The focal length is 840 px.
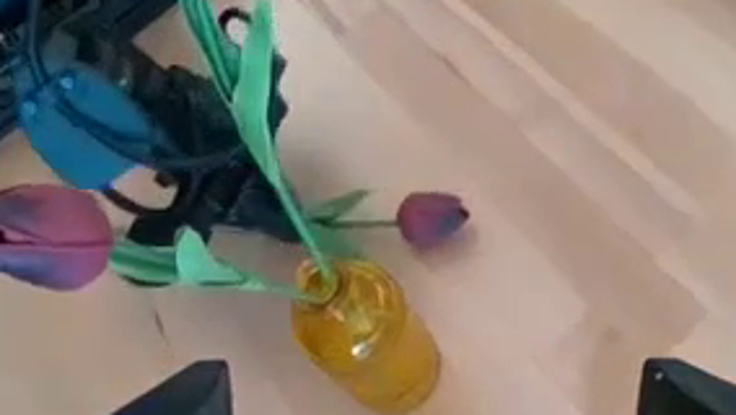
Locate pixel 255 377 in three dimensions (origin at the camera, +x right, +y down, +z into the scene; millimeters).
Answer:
(-78, 118, 581)

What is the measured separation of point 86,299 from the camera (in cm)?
66.9

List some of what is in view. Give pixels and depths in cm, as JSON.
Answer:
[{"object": "yellow vase", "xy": [364, 346], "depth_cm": 45.9}]

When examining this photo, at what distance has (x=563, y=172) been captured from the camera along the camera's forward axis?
0.579 metres

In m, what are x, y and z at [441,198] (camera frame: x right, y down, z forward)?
(0.050, -0.006, 0.580)

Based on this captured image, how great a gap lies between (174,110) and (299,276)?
0.446ft

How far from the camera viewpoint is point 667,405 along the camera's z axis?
10.0 cm

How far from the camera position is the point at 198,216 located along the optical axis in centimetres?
54.8

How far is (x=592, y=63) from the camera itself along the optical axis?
0.615m

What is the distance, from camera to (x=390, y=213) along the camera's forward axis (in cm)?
61.1

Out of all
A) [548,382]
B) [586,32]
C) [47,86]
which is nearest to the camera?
[47,86]

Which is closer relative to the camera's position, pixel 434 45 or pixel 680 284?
pixel 680 284

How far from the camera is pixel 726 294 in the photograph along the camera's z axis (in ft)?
1.643

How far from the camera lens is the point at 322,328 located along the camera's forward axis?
18.17 inches

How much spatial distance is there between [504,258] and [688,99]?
16.4cm

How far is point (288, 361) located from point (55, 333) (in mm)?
211

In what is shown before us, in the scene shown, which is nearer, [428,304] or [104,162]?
[104,162]

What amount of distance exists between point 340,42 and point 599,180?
0.849ft
